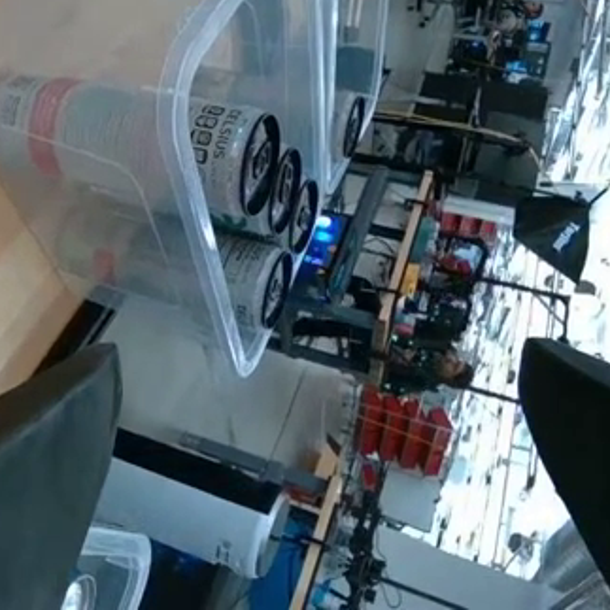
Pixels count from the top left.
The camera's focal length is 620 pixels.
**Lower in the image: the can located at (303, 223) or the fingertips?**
the fingertips

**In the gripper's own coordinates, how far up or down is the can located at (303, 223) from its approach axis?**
down by 6.5 cm

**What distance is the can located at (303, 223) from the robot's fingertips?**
~31.6 cm

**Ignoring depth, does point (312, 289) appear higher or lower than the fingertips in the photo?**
higher

